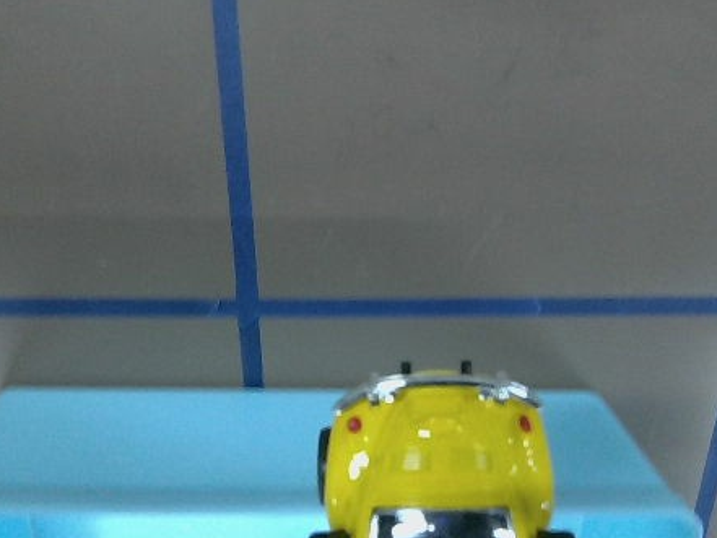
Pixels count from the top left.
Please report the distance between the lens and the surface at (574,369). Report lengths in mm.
366 millimetres

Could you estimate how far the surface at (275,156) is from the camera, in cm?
33.0 centimetres

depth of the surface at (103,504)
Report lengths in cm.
28.5 centimetres

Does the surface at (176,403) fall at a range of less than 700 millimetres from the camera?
yes

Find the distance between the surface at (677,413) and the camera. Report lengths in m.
0.374 metres

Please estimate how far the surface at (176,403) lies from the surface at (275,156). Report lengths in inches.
5.0 inches

